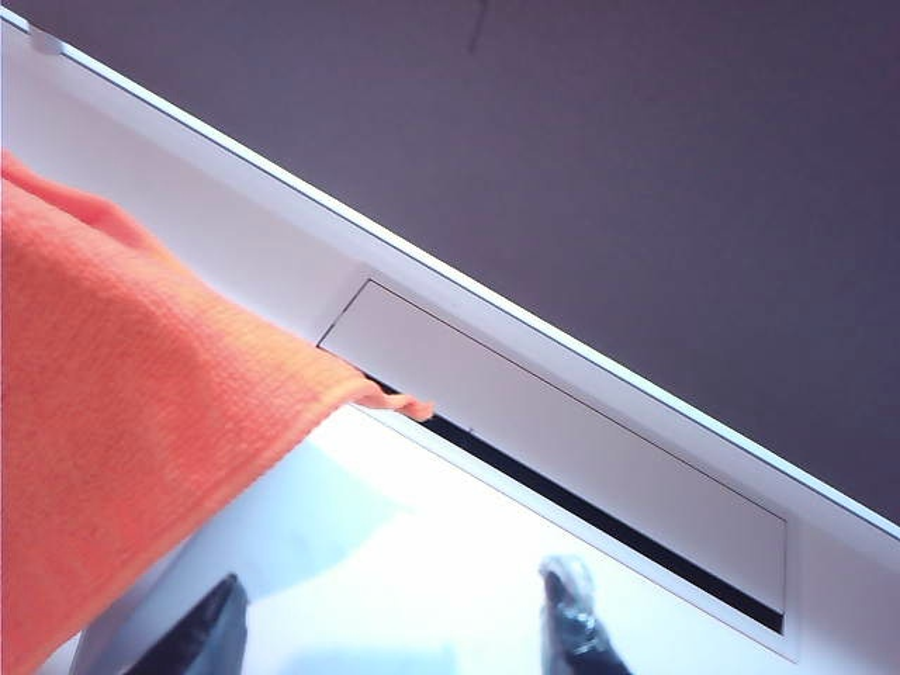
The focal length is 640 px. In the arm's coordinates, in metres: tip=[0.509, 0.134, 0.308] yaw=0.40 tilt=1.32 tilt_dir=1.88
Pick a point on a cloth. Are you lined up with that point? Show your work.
Cloth: pixel (155, 397)
Spot straight below the gripper: below the image
Gap right in the image ~ -0.053 m
Gap up in the image ~ 0.064 m
Image right, in the arm's axes = (cos(yaw), sin(yaw)) = (cos(0.40), sin(0.40)) = (0.921, 0.389)
Image up, in the arm's axes = (-sin(yaw), cos(yaw)) = (-0.389, 0.921)
Move = gap right * image right + gap up * image up = -0.053 * (0.921, 0.389) + 0.064 * (-0.389, 0.921) = (-0.074, 0.038) m
New position = tip + move = (0.509, 0.134) + (-0.074, 0.038) = (0.435, 0.172) m
Length of the move = sqrt((-0.074)**2 + 0.038**2) = 0.083 m
Lined up (within 0.02 m)? 0.083 >= 0.02, so no
